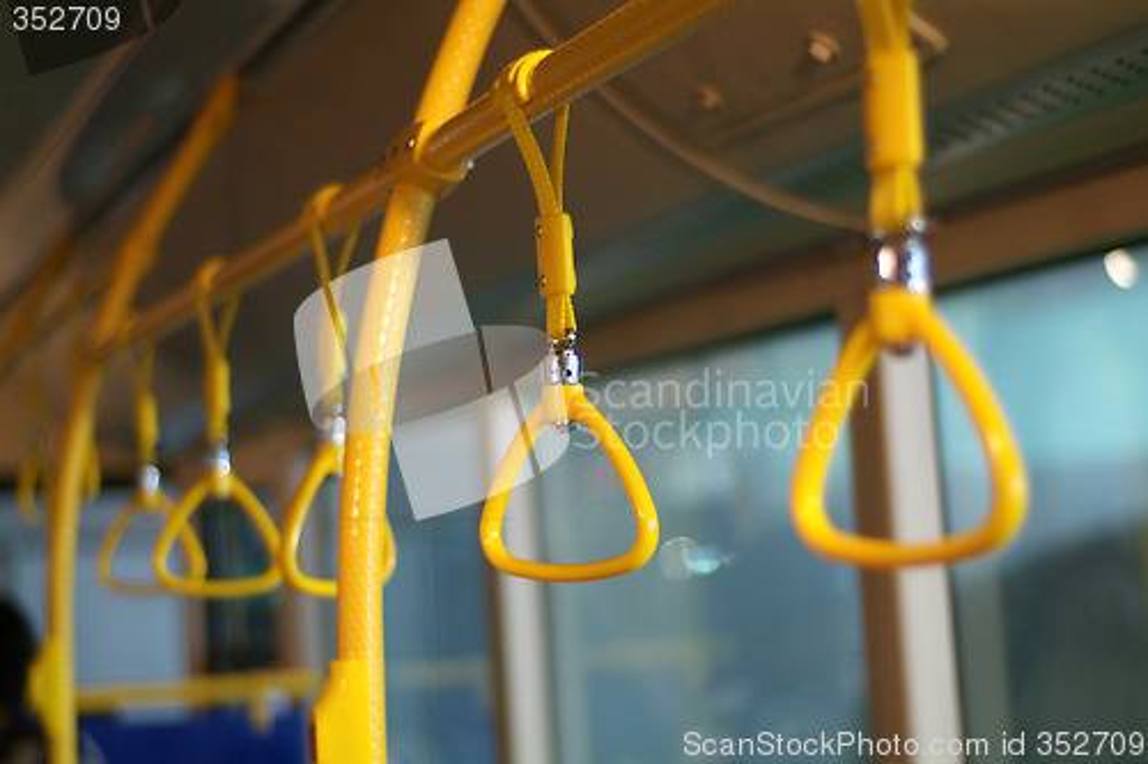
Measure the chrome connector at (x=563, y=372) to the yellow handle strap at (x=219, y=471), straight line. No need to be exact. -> ~2 ft
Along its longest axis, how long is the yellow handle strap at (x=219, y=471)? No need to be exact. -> Estimated 1 ft.
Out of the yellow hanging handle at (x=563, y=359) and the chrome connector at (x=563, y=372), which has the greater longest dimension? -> The yellow hanging handle comes out bigger.
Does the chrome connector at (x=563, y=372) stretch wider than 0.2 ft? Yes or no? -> No
